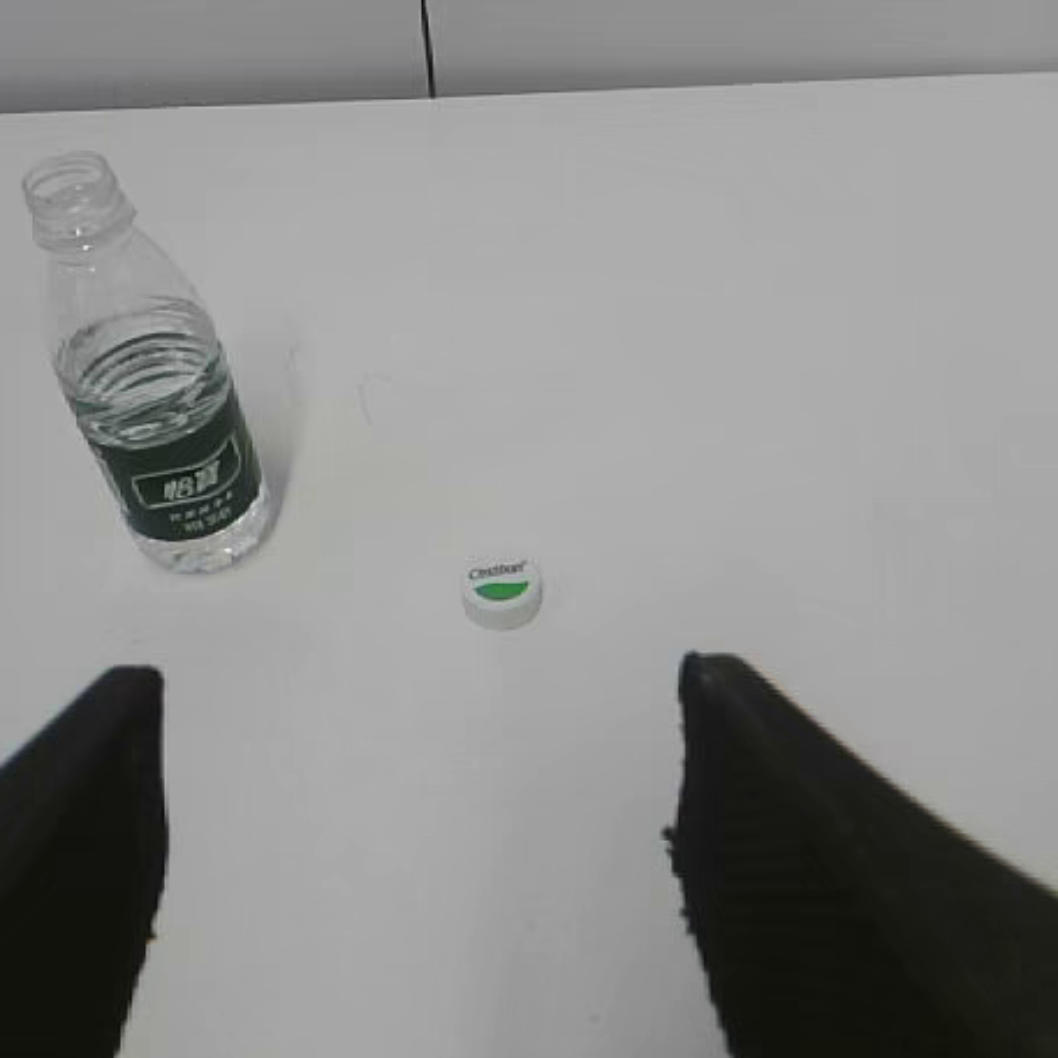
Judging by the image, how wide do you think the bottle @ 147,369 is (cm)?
5.8 centimeters
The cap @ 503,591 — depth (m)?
0.433 meters
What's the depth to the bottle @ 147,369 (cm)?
39.3 centimeters
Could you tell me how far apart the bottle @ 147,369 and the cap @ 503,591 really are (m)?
0.154 meters
